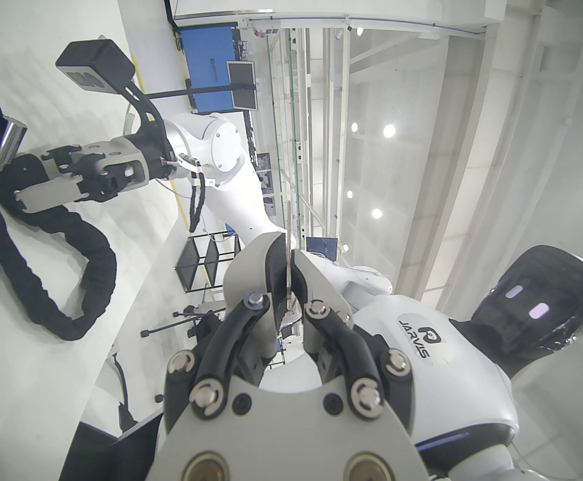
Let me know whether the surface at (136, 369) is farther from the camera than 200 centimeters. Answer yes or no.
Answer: No.
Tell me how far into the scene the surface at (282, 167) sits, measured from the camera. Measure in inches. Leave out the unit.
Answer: 226.1
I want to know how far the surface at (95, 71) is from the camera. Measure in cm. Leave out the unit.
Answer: 16.0
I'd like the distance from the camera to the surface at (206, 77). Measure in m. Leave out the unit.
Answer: 3.465
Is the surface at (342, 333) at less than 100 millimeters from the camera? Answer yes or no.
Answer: Yes.
